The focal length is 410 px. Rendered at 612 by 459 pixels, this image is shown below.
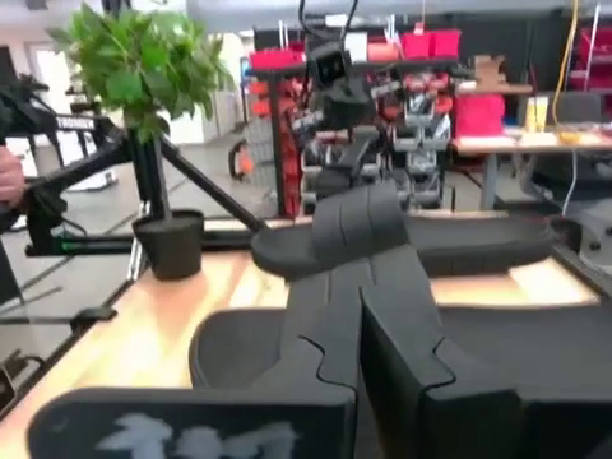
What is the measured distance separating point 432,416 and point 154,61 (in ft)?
1.881

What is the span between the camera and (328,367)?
6.2 cm

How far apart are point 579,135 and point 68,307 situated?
2.730 m

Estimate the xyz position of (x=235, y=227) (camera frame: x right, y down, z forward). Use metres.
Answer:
(-0.135, -0.004, 0.790)

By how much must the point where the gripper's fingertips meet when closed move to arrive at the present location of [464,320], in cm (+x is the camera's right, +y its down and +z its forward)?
(7.4, 3.2, 11.5)

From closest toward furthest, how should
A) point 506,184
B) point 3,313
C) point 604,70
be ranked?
point 3,313
point 506,184
point 604,70

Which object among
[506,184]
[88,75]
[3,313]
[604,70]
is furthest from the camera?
[604,70]

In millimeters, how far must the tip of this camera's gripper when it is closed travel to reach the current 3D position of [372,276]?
99

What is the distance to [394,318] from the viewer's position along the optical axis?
8.2cm

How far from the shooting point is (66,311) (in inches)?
81.59

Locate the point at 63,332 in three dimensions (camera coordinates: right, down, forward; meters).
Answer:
(-1.114, 0.472, 1.903)

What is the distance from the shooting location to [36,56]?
3857 mm

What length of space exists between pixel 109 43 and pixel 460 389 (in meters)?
0.597

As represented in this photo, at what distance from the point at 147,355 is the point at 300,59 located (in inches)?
75.86

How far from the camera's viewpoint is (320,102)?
58.5cm

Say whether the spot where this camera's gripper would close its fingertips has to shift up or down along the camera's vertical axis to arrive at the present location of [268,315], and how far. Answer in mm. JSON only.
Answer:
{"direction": "down", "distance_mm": 34}

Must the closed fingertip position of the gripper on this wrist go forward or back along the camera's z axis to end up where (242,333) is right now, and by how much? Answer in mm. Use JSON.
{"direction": "forward", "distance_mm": 126}

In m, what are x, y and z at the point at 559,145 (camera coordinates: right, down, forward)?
(1.189, -0.392, 1.878)

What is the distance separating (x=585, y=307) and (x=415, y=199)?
1903 millimetres

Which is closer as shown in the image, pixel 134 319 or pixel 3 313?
pixel 134 319

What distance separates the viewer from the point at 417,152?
1962 millimetres

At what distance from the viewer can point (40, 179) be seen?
2.604 feet

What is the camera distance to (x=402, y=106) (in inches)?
76.19

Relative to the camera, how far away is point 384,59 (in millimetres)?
1912

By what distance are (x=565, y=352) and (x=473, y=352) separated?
4.4 cm

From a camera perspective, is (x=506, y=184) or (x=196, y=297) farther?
(x=506, y=184)

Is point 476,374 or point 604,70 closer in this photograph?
point 476,374
